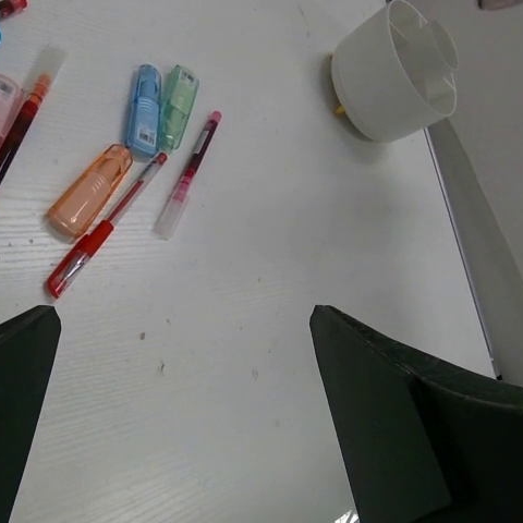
Picture this frame reflected across its horizontal center line. On which side of the orange-tipped pen @ [13, 135], left or right, does the red pen @ [105, 229] land?
=> right
Drawing a vertical line through the red pen @ [105, 229], how many of the thin pink pen @ [189, 175] and the red pen @ [105, 229] lie strictly to its left in the picture: none or one?
=> none
